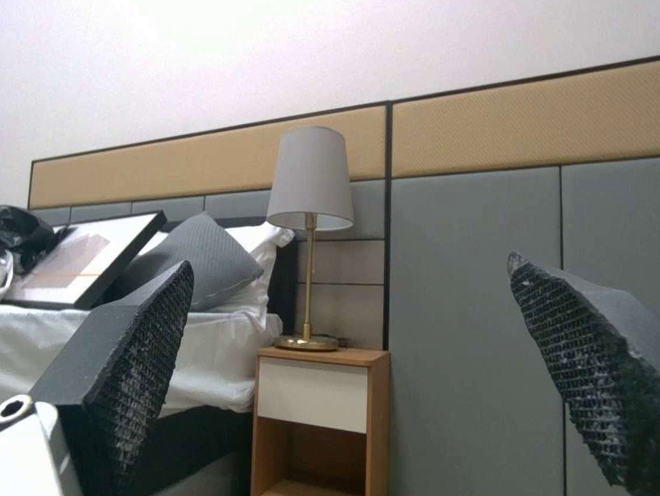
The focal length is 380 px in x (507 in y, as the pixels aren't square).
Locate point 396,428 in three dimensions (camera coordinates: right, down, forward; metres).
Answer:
(0.218, 0.448, 1.251)

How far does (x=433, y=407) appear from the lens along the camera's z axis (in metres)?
1.216

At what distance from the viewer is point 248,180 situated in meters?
1.716

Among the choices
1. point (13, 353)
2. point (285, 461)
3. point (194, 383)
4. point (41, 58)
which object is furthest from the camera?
point (41, 58)

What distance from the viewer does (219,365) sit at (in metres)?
1.060

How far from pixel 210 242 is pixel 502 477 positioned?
41.17 inches

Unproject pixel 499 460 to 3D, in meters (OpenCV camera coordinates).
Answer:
(0.506, 0.475, 1.131)

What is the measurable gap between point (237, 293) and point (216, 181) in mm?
689

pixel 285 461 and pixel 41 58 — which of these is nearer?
pixel 285 461

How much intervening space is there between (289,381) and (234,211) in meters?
0.800

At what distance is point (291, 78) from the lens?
1693 mm

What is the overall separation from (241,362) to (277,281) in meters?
0.374

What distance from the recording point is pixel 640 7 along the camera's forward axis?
1.259 meters

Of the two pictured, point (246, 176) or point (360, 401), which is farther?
point (246, 176)

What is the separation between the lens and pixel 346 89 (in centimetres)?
159.3

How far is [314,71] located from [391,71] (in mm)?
337

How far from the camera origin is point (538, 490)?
1086 millimetres

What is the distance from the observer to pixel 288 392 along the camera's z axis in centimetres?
110.6

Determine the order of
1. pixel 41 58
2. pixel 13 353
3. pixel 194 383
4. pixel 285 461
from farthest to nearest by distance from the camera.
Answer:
pixel 41 58, pixel 285 461, pixel 194 383, pixel 13 353

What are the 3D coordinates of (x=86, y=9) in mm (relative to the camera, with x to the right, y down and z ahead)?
(-1427, -1047, 2199)

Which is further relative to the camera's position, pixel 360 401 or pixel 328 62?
pixel 328 62

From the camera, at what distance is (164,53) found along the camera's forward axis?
1968 millimetres

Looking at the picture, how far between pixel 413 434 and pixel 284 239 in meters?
0.689
